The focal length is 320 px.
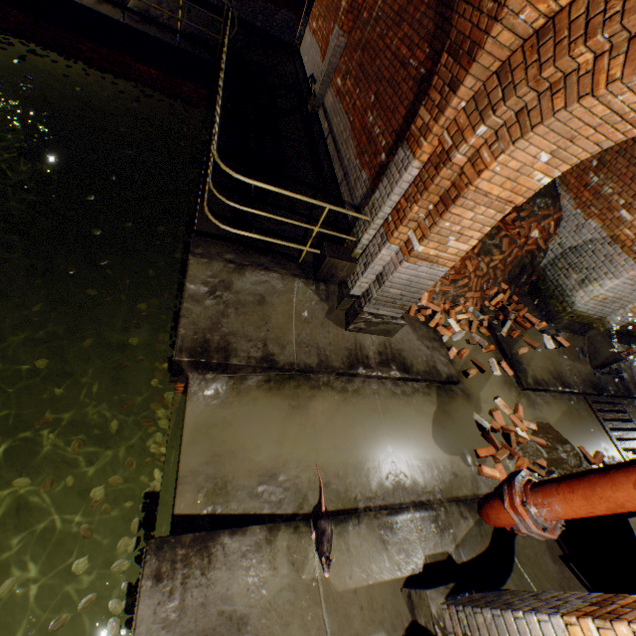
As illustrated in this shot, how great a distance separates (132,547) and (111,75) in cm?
1078

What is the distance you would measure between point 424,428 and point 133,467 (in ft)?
12.4

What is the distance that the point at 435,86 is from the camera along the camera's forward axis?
3.31 meters

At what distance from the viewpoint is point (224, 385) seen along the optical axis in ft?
12.9

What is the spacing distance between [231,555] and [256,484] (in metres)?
0.69

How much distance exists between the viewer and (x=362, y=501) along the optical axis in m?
3.59

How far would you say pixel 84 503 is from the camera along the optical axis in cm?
612

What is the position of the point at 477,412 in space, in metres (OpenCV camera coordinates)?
(2.60, 1.55, 5.19)

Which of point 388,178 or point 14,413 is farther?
point 14,413

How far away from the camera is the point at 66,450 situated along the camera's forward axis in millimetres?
6582

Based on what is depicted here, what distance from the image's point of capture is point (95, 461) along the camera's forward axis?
6551 millimetres

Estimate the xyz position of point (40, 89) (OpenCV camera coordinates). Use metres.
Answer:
(-7.54, -6.19, 8.63)

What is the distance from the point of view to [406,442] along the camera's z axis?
429 centimetres

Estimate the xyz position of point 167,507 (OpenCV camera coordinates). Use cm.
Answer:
(-264, 333, 559)

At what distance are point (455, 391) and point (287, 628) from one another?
394 centimetres

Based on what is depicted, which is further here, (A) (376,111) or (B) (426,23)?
(A) (376,111)

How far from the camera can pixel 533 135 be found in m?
2.62

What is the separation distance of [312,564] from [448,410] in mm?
3027

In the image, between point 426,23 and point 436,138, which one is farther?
point 426,23

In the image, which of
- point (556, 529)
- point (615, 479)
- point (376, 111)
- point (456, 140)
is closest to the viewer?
point (615, 479)

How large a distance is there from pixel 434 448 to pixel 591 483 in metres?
2.85

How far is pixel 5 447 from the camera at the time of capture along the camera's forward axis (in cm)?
636

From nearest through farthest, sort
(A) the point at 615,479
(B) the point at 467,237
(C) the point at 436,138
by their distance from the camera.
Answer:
1. (A) the point at 615,479
2. (C) the point at 436,138
3. (B) the point at 467,237
